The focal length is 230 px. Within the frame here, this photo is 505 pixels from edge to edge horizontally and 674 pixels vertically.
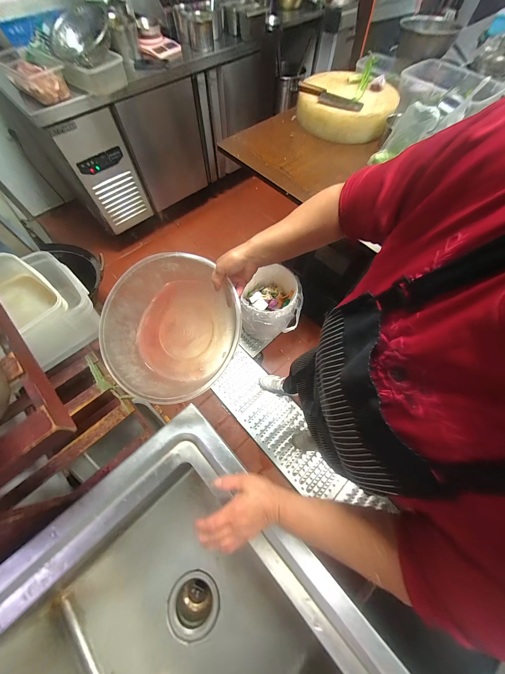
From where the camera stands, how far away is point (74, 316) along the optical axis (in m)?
0.621

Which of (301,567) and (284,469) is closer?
(301,567)

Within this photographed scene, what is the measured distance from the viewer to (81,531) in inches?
15.20

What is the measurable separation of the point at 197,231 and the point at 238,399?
1.373 metres

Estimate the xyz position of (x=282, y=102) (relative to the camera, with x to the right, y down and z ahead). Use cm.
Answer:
(22.7, -179.2, 173.9)

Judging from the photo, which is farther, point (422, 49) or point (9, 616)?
point (422, 49)

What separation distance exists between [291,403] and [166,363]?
0.839 m

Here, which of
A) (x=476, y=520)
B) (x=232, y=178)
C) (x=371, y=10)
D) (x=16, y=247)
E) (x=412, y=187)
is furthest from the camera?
(x=232, y=178)

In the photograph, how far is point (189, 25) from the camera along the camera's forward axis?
112.6 centimetres

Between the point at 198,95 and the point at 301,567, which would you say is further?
the point at 198,95

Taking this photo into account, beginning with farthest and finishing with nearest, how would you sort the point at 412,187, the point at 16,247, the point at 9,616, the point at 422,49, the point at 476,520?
the point at 422,49
the point at 16,247
the point at 9,616
the point at 412,187
the point at 476,520

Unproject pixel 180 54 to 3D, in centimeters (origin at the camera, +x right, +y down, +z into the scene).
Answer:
(-36.6, -143.6, 115.7)

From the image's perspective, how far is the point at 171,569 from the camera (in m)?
0.546

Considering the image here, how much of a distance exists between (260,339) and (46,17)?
6.154 ft

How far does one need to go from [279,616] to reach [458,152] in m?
0.806

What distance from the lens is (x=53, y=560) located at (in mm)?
366

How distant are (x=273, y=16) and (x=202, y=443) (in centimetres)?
221.8

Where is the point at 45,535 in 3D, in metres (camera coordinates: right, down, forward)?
(-0.342, 0.327, 0.376)

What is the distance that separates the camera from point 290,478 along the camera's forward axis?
41.62 inches

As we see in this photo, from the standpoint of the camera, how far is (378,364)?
0.236 meters

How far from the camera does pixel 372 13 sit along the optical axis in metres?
1.144

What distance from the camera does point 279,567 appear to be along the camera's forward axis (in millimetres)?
375

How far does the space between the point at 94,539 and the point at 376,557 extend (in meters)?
0.436
